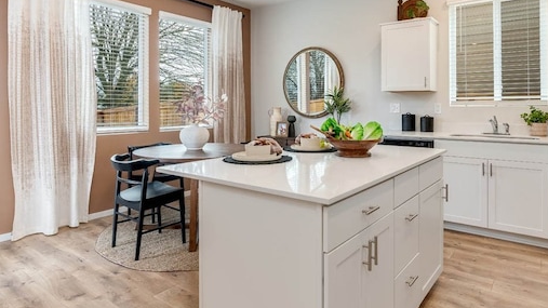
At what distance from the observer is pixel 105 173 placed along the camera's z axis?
3952 millimetres

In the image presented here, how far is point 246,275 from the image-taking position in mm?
1440

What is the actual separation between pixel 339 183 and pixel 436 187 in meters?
1.10

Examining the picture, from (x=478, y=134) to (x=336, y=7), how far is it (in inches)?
89.1

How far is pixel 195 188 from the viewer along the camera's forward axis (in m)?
3.00

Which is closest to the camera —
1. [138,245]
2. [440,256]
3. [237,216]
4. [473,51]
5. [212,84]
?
[237,216]

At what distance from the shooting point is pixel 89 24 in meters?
3.60

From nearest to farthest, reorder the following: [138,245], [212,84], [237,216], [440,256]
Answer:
[237,216] → [440,256] → [138,245] → [212,84]

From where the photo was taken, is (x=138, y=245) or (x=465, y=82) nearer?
(x=138, y=245)

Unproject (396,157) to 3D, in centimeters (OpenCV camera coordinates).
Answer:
(66, 2, 200)

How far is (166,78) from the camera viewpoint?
4463 mm

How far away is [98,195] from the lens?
3.92 meters

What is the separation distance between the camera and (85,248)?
10.1ft

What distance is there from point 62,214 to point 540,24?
476 cm

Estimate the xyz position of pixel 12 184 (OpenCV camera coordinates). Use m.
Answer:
(-2.24, 0.26, 3.29)

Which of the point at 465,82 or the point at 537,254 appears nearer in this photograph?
the point at 537,254

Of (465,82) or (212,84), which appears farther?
(212,84)

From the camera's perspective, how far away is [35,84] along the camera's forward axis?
10.7 feet

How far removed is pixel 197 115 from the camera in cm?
337

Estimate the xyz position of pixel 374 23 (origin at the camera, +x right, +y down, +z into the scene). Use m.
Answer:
(1.17, -1.52, 4.26)

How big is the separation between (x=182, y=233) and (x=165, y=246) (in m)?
0.19

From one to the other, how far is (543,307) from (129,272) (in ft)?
8.39

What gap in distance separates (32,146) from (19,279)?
1230 millimetres
